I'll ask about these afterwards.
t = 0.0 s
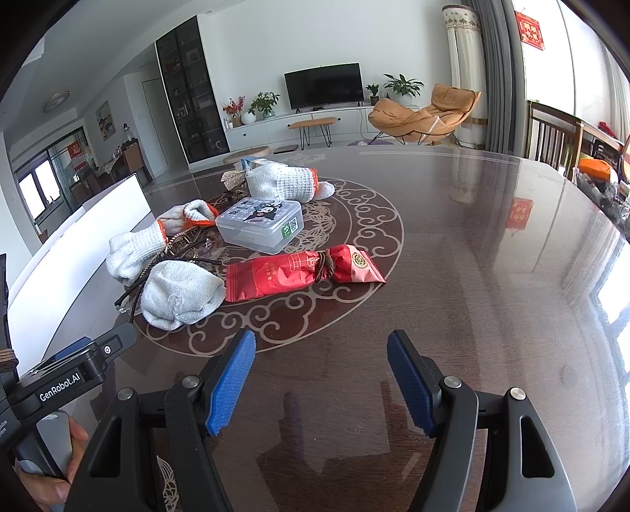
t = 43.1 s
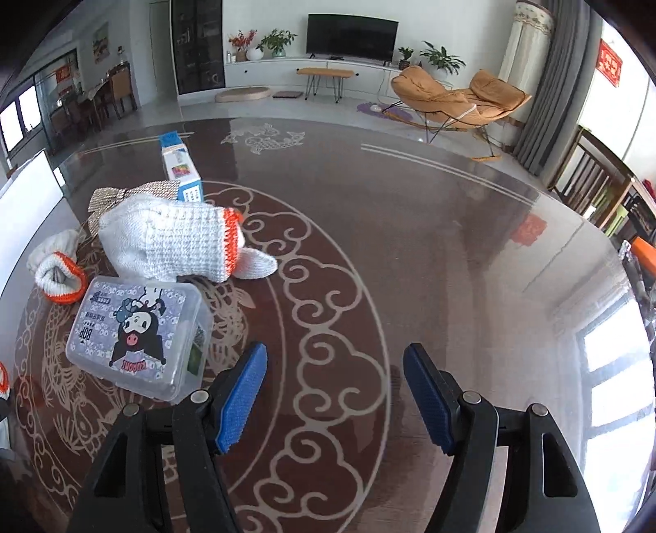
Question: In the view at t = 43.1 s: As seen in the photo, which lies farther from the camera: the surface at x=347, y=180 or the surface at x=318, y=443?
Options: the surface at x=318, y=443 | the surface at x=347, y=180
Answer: the surface at x=347, y=180

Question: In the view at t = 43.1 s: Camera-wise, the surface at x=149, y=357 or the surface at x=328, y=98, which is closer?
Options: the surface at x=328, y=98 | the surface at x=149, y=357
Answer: the surface at x=149, y=357

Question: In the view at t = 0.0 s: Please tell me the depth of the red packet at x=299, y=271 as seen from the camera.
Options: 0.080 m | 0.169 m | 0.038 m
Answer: 0.169 m

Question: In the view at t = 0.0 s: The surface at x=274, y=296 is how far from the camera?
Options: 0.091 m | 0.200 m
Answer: 0.200 m

